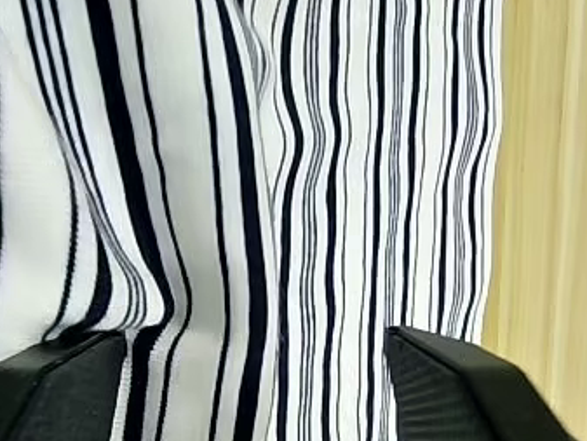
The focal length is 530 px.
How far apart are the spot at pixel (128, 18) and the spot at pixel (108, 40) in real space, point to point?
Approximately 0.005 m
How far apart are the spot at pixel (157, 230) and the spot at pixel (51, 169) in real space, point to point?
Approximately 0.023 m
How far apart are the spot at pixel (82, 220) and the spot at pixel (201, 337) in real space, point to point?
Approximately 0.035 m
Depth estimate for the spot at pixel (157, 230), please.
Approximately 0.099 m
